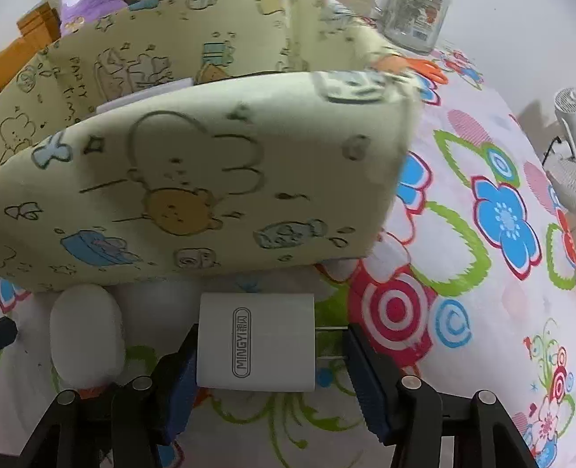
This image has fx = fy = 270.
Depth to the surface at x=195, y=349, please. I need it in cm. 9.2 centimeters
How far is the surface at x=322, y=398 from me, looking through this camera? I need it in cm. 10.8 centimeters
How far is the surface at x=435, y=293 from me, looking through this camera? I need it in cm. 13.2 centimeters
For this image, determine the depth of the surface at x=427, y=320. I need it in cm. 12.5 centimeters
Out of the surface at x=191, y=295 and the surface at x=388, y=206, which one is the farther away? The surface at x=191, y=295
please estimate depth for the surface at x=443, y=259
I need it in cm. 14.2 centimeters
